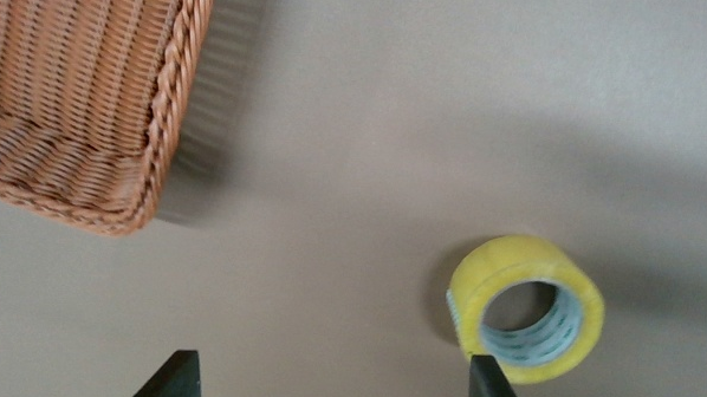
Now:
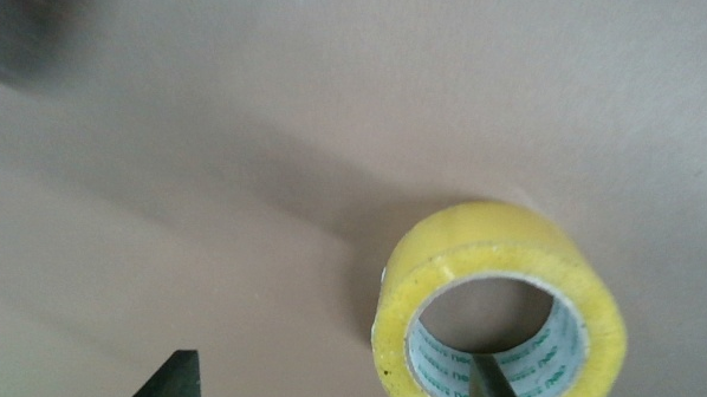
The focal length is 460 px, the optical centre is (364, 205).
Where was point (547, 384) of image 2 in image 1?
[565, 337]
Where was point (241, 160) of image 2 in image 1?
[347, 242]
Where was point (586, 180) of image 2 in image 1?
[560, 211]
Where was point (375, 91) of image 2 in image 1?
[426, 186]
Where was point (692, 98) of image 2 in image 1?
[609, 155]
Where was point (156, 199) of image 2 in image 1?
[292, 278]
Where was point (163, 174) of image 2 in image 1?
[296, 261]
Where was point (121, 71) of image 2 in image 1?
[262, 204]
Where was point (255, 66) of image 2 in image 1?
[350, 185]
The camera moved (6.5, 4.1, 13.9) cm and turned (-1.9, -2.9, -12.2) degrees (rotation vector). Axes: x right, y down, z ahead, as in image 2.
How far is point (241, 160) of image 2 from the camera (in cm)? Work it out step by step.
Same point in image 1: (347, 242)
Lens distortion: small
With the camera's turn undone = (347, 242) rotated by (1.9, 2.9, 12.2) degrees = (364, 225)
Disparity in x = 364 - 241 = 123 px
Pixels from centre = 364 - 364 = 0 px
Depth = (focal length * move right - pixels from centre * move ahead) / disparity = (460 * 6.5 - 0 * 13.9) / 123 = (2990 - 0) / 123 = 2990 / 123 = 24.3 cm
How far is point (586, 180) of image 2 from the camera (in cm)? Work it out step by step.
Same point in image 1: (560, 211)
Lens distortion: small
With the camera's turn undone = (560, 211) rotated by (1.9, 2.9, 12.2) degrees = (583, 241)
Disparity in y = 241 - 180 = 61 px
Pixels from centre = 241 - 205 = 36 px
Depth = (focal length * move down - pixels from centre * move ahead) / disparity = (460 * 4.1 - 36 * 13.9) / 61 = (1886 - 500.4) / 61 = 1385.6 / 61 = 22.7 cm
